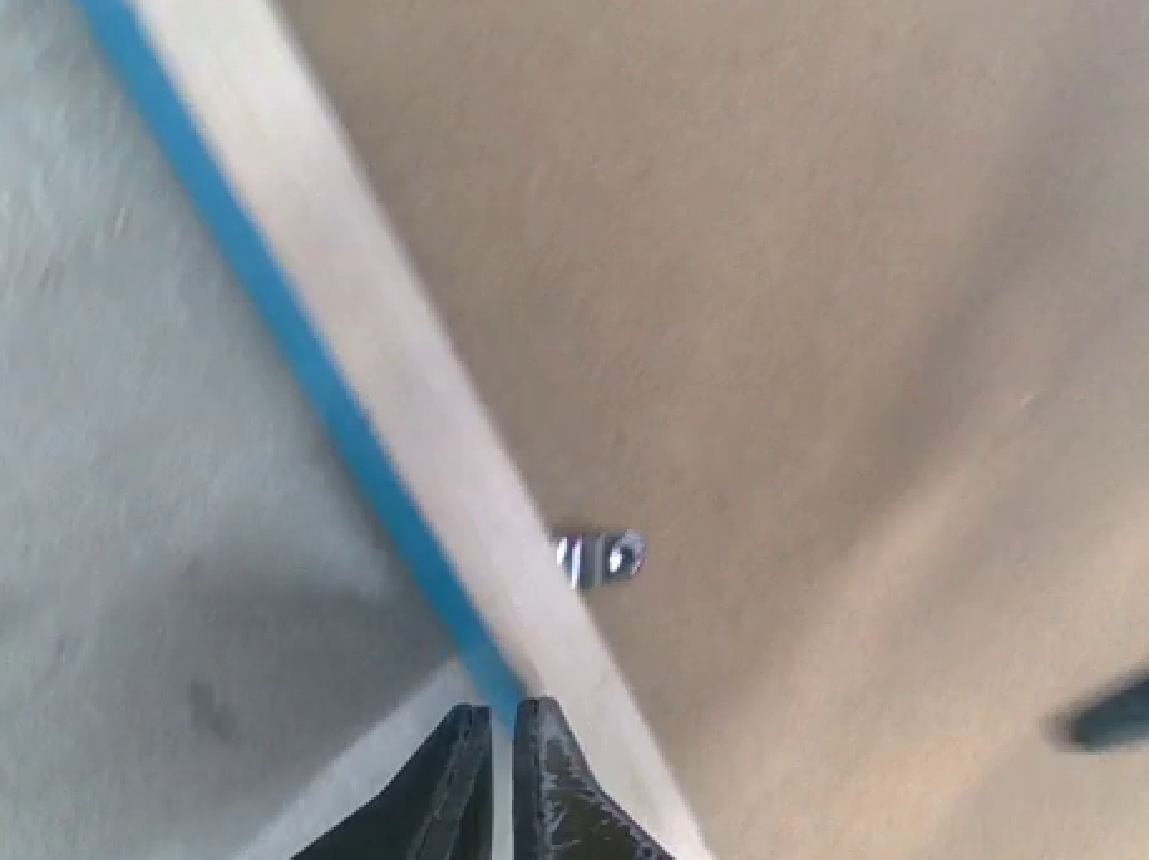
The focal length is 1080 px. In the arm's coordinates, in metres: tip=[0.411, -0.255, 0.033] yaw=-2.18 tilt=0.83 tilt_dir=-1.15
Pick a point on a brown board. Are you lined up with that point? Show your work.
Brown board: at (949, 239)
Going straight down, the gripper lands at: (454, 690)
Offset right in the image ≈ 0.098 m
Offset up in the image ≈ 0.073 m
Image right, in the arm's axes = (cos(yaw), sin(yaw)) = (cos(-2.18), sin(-2.18)) = (-0.572, -0.820)
Image up, in the arm's axes = (-sin(yaw), cos(yaw)) = (0.820, -0.572)
Move = offset right × image right + offset up × image up = 0.098 × (-0.572, -0.820) + 0.073 × (0.820, -0.572) = (0.004, -0.122) m
Target = tip + move = (0.411, -0.255) + (0.004, -0.122) = (0.415, -0.377) m
Distance to move = √(0.004² + (-0.122)²) = 0.122 m
Lined up (within 0.02 m)? 0.122 ≥ 0.02, so no
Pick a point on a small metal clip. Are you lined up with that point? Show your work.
Small metal clip: at (595, 555)
Going straight down, the gripper lands at: (454, 690)
Offset right in the image ≈ 0.021 m
Offset up in the image ≈ 0.021 m
Image right, in the arm's axes = (cos(yaw), sin(yaw)) = (cos(-2.18), sin(-2.18)) = (-0.572, -0.820)
Image up, in the arm's axes = (-sin(yaw), cos(yaw)) = (0.820, -0.572)
Move = offset right × image right + offset up × image up = 0.021 × (-0.572, -0.820) + 0.021 × (0.820, -0.572) = (0.005, -0.029) m
Target = tip + move = (0.411, -0.255) + (0.005, -0.029) = (0.416, -0.284) m
Distance to move = √(0.005² + (-0.029)²) = 0.029 m
Lined up (within 0.02 m)? 0.029 ≥ 0.02, so no
